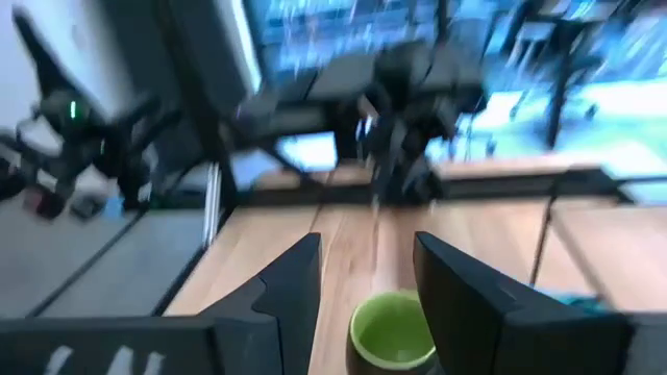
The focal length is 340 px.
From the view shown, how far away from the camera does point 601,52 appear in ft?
9.275

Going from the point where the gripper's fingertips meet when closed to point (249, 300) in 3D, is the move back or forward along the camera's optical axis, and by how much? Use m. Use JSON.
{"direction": "back", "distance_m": 0.046}

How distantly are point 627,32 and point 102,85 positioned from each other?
172.43 inches

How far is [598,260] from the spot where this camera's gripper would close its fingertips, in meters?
0.294

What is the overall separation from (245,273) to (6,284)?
238.1 cm

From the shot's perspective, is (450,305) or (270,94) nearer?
(450,305)

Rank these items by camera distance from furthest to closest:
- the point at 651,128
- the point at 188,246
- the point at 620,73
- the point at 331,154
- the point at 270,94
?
the point at 620,73, the point at 651,128, the point at 270,94, the point at 331,154, the point at 188,246

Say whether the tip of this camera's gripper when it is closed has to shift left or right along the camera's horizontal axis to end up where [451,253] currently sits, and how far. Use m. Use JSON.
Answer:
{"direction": "right", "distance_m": 0.018}

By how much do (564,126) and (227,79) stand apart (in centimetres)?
303.4

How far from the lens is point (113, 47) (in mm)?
2768

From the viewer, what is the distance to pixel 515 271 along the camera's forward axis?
0.491m

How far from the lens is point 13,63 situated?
224.8 cm

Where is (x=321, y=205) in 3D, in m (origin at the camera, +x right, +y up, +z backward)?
(-0.040, -0.034, -0.713)

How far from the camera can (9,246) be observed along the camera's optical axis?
2.357m

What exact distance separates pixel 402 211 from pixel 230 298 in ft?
1.992

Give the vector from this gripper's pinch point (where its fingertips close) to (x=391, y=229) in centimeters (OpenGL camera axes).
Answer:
(8.1, -5.4, -50.3)

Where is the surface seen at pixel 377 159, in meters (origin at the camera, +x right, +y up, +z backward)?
(0.046, 0.036, -0.416)

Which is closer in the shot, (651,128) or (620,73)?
(651,128)

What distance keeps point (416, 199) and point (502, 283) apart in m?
0.607

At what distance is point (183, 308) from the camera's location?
514mm

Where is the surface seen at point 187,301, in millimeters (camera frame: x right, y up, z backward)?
(-240, -176, -526)

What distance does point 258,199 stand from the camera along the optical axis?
0.742 metres

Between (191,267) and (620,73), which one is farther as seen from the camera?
(620,73)

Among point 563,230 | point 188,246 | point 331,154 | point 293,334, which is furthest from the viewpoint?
point 331,154

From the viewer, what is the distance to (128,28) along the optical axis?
2.764 metres

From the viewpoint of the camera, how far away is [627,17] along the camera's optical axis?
82.22 inches

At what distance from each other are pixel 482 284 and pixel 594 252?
318 millimetres
